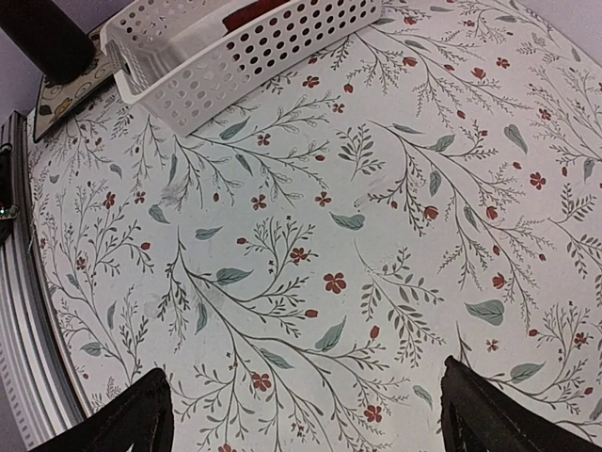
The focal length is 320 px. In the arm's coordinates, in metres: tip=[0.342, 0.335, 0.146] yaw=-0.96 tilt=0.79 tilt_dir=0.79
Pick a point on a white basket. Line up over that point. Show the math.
White basket: pixel (182, 71)
Going straight down, the gripper lands at: (340, 354)
Error right in the image ~ -0.109 m
Error up in the image ~ 0.217 m
Image right, in the arm's axes = (cos(yaw), sin(yaw)) = (cos(-0.96), sin(-0.96)) = (0.574, -0.819)
Image up, in the arm's axes = (-sin(yaw), cos(yaw)) = (0.819, 0.574)
Move = error right * image right + error up * image up = -0.109 * (0.574, -0.819) + 0.217 * (0.819, 0.574) = (0.115, 0.214) m
Target = tip + move = (0.342, 0.335) + (0.115, 0.214) = (0.457, 0.549) m
Length of the move = sqrt(0.115**2 + 0.214**2) = 0.243 m
Lined up before moving (within 0.02 m)? 0.243 >= 0.02, so no
